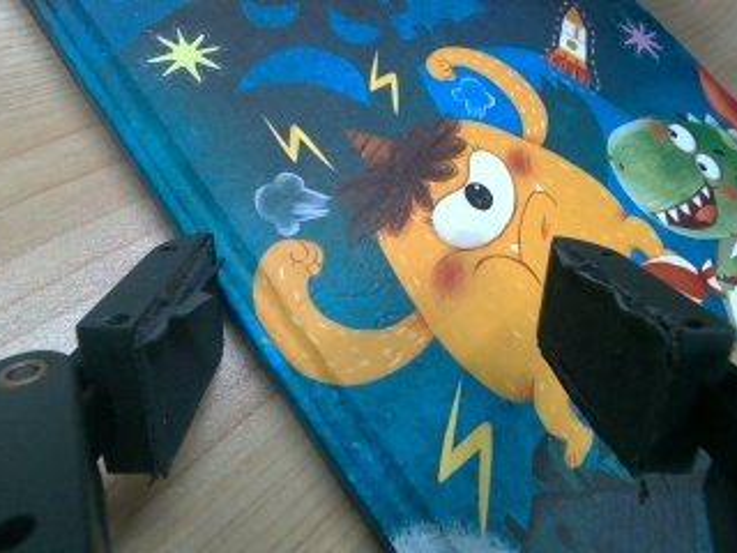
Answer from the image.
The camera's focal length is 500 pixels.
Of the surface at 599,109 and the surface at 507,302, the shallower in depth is the surface at 507,302.
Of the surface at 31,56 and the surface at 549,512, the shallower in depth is the surface at 549,512.
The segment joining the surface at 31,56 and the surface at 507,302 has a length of 0.129 m.
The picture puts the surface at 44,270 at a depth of 0.099 m.
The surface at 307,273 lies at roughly 0.101 m from the camera.
